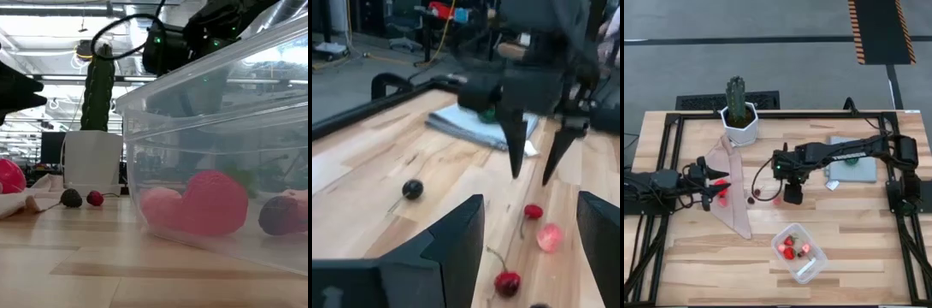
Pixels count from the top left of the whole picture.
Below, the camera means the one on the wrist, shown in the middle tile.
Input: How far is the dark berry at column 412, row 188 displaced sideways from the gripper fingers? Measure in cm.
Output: Centering the tool tip on the dark berry at column 412, row 188 calls for a sideways translation of 11.9 cm left.
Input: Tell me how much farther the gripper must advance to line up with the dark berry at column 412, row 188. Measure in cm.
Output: Counting only the direction the gripper points, the dark berry at column 412, row 188 is ahead of the jaw tips by 19.8 cm.
